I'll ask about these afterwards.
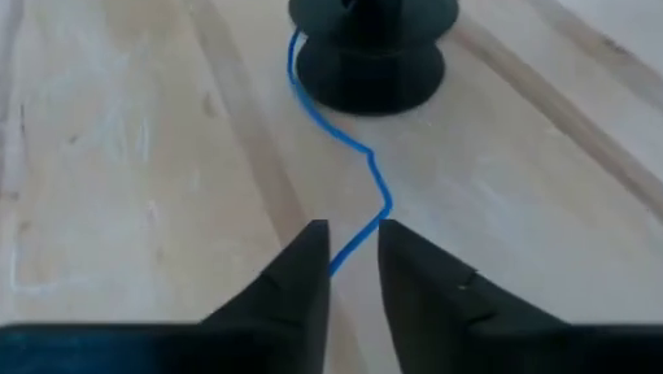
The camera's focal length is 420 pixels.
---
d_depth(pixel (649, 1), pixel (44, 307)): 7.3cm
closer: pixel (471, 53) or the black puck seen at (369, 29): the black puck seen at (369, 29)
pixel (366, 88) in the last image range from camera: 17.2cm
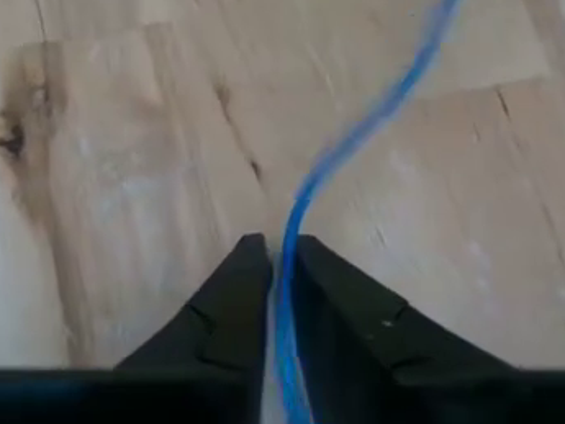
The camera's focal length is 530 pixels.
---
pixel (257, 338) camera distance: 6.7cm
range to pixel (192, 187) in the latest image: 10.4cm
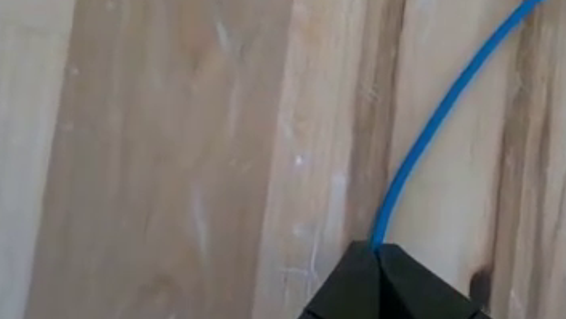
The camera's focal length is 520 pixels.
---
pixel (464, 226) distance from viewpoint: 10.9cm
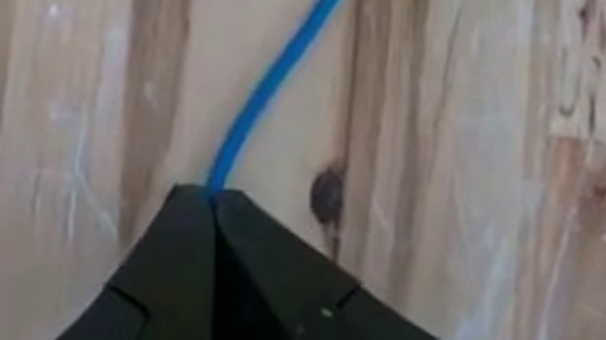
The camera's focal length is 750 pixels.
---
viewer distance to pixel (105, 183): 10.3cm
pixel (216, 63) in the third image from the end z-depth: 10.9cm
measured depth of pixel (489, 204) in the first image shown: 14.4cm
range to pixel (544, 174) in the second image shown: 11.1cm
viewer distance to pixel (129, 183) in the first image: 15.6cm
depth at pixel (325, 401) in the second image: 8.5cm
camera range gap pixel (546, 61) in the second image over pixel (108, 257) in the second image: 2.4cm
